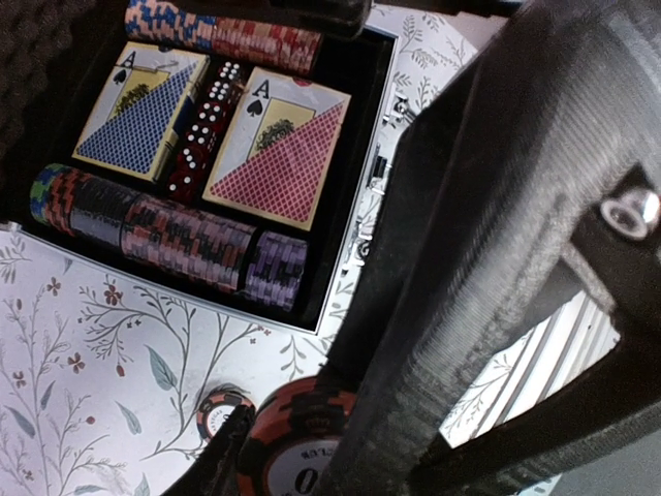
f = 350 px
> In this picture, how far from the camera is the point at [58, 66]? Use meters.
0.163 m.
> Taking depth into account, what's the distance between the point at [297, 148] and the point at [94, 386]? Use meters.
0.207 m.
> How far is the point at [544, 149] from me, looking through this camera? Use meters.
0.025 m.
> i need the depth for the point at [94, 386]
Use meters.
0.189 m.
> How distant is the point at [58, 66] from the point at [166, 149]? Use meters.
0.103 m.
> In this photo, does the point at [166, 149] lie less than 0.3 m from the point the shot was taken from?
Yes.
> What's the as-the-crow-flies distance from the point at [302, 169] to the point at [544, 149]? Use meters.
0.178 m.
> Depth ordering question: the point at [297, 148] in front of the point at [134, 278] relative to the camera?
No.
